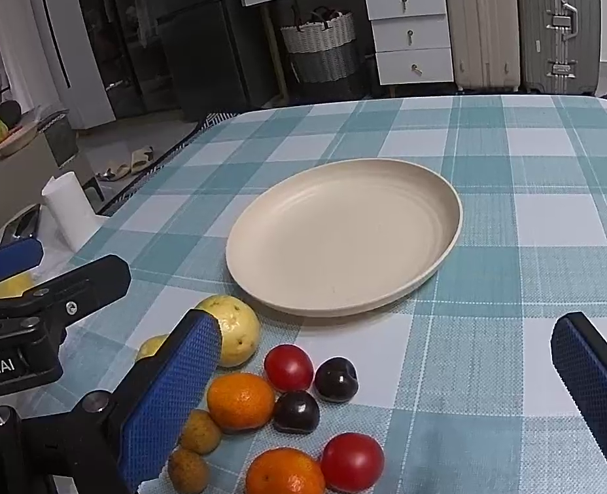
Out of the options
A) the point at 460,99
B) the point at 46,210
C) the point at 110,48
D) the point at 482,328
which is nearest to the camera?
the point at 482,328

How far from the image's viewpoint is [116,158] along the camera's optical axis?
2.18 metres

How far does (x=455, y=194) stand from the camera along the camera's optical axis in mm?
307

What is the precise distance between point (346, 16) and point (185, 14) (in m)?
0.89

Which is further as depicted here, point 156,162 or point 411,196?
point 156,162

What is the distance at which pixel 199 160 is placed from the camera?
583mm

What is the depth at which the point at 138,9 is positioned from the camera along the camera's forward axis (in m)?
2.04

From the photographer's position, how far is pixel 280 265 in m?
0.34

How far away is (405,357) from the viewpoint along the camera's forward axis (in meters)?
0.24

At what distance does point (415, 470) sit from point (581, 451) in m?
0.09

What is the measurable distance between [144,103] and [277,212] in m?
2.59

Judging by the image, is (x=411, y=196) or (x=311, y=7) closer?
(x=411, y=196)

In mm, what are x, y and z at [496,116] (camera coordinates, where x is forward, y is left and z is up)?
(460, -248, 169)

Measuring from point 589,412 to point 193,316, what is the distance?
10.8 cm

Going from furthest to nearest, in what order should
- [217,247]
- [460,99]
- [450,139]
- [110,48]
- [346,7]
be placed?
[110,48]
[346,7]
[460,99]
[450,139]
[217,247]

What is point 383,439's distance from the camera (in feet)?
0.66

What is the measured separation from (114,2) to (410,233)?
2.72 metres

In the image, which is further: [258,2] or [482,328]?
[258,2]

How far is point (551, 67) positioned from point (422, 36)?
0.57 metres

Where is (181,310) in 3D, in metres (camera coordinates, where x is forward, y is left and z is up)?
(0.333, 0.106, -0.055)

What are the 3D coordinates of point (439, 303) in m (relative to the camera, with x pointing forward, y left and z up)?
(0.264, -0.093, -0.040)

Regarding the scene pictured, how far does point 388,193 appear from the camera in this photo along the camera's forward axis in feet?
1.22

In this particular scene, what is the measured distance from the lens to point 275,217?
1.269ft
